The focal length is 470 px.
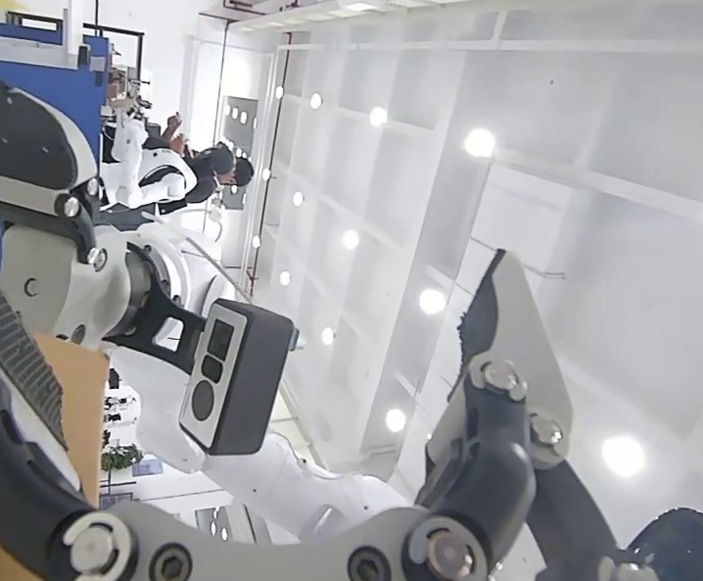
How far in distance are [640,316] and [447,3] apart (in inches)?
214.95

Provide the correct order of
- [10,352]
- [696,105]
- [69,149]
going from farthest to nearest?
[696,105] → [69,149] → [10,352]

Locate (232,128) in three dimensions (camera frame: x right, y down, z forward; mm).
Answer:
(-2292, -3160, 8727)

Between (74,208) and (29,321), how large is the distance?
0.193 feet

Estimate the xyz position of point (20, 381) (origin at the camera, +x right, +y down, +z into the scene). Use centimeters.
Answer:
(-5.8, 1.7, 7.5)

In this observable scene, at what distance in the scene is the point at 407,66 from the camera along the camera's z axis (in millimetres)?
8181

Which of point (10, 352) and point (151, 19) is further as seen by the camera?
point (151, 19)

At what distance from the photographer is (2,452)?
5.9cm

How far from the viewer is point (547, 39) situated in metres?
7.064

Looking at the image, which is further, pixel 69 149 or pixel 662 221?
pixel 662 221

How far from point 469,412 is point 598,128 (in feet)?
27.387

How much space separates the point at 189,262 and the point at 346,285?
28.976 feet

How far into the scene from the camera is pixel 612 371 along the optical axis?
7.515 metres

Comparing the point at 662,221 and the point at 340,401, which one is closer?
the point at 662,221

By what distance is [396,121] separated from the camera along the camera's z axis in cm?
844.7

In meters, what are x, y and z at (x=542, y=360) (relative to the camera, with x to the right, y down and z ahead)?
(0.039, 0.014, 0.107)

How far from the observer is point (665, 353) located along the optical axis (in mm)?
6963

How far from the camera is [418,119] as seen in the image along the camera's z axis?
826.5cm

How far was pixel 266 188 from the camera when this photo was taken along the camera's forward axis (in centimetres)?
951.2

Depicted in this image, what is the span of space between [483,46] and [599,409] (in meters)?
5.750

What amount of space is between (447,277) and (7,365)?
9142mm

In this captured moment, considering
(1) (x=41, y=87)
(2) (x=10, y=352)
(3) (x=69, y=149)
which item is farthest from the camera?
(1) (x=41, y=87)

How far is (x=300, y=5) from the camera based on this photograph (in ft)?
27.442
